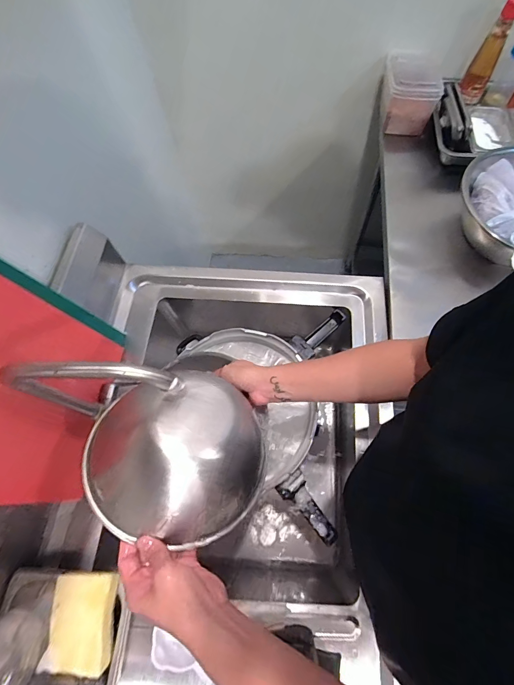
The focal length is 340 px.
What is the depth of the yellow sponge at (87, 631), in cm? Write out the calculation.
Edges: (92, 572), (82, 677)
True size ≈ 13.0 cm
Size in pixels = √((92 - 82)² + (677 - 572)²) = 105 px
Depth = focal length × true size / size in pixels = 340 × 13.0 / 105 = 42.1 cm
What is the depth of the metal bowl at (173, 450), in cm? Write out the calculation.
Edges: (82, 461), (265, 461)
True size ≈ 22.5 cm
Size in pixels = 265 - 82 = 183 px
Depth = focal length × true size / size in pixels = 340 × 22.5 / 183 = 41.8 cm
